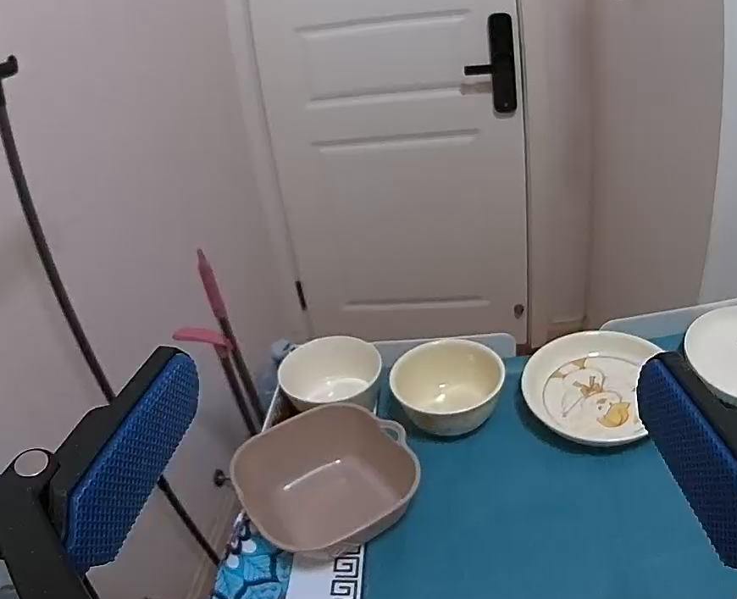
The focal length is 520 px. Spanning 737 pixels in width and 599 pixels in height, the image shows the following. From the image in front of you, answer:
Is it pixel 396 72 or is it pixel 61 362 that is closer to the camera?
pixel 61 362

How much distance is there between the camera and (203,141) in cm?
117.6

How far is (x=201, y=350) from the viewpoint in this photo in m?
1.143

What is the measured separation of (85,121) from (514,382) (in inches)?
31.59

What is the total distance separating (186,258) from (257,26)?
684mm

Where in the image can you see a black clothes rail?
[30,214]

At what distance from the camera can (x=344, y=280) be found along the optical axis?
1.669 metres

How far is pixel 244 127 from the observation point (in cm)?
138.7

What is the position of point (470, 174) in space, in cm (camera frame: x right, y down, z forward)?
(28.4, -34.6, 140.7)

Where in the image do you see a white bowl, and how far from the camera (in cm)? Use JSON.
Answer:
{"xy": [329, 374], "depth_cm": 63.7}

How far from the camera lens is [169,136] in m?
1.037

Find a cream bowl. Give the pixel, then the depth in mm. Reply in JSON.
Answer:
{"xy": [446, 387], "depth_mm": 603}

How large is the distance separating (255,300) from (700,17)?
1.242 meters

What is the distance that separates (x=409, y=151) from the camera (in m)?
1.409

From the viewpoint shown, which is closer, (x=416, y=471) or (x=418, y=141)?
(x=416, y=471)

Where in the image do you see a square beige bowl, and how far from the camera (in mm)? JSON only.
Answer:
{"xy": [324, 479], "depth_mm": 530}

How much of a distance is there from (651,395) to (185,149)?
3.796 ft

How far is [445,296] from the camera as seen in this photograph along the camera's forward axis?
5.375 feet

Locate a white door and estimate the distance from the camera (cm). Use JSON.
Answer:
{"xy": [379, 25], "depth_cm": 123.3}

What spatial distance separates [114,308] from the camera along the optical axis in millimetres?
866

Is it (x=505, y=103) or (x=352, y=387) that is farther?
(x=505, y=103)

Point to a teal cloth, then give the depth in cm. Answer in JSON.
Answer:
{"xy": [506, 568], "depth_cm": 42.6}

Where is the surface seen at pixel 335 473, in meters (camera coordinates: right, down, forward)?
(-0.037, 0.186, 0.537)
